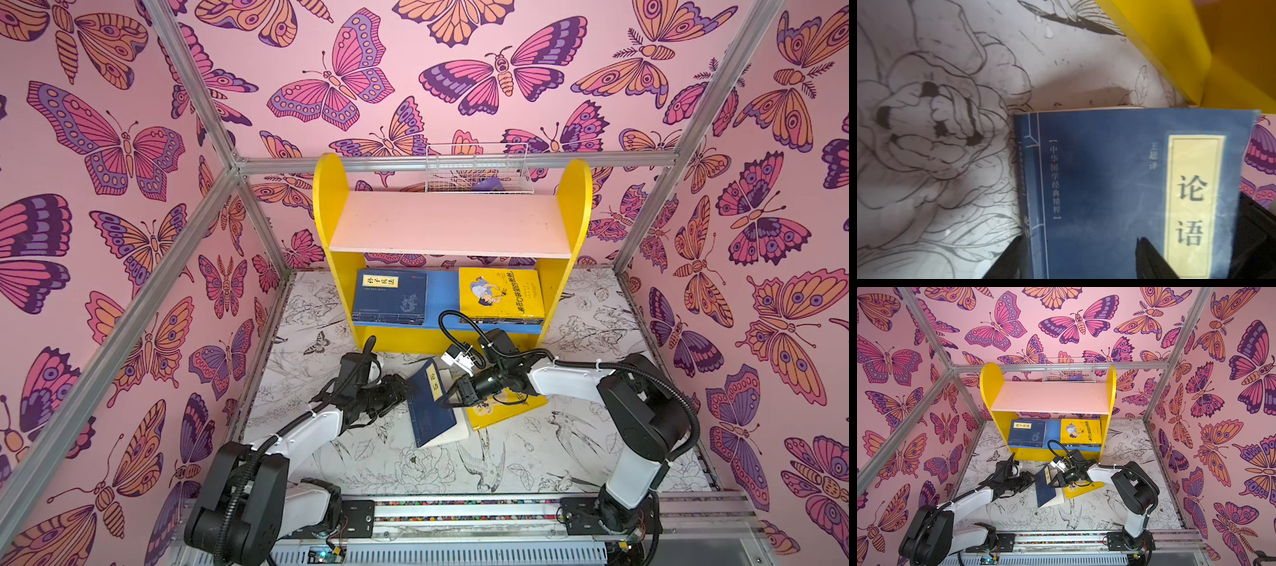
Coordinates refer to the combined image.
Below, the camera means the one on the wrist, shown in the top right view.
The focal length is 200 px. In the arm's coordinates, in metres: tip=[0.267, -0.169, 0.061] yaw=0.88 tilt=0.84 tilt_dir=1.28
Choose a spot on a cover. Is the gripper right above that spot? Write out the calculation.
Cover: pixel (1099, 192)
Going straight down, the gripper lands at: (1047, 227)
Gap right in the picture: about 0.022 m
Gap up in the picture: about 0.019 m
Picture right, in the arm's axes = (cos(yaw), sin(yaw)) = (cos(0.88), sin(0.88)) = (0.637, 0.771)
Picture up, in the arm's axes = (-sin(yaw), cos(yaw)) = (-0.771, 0.637)
Move = gap right * picture right + gap up * picture up = 0.022 * (0.637, 0.771) + 0.019 * (-0.771, 0.637) = (-0.001, 0.029) m
Goal = tip + move = (0.267, -0.169) + (-0.001, 0.029) = (0.266, -0.140) m
Length of the move = sqrt((-0.001)^2 + 0.029^2) = 0.029 m
Lined up (within 0.02 m)? 0.029 >= 0.02, so no
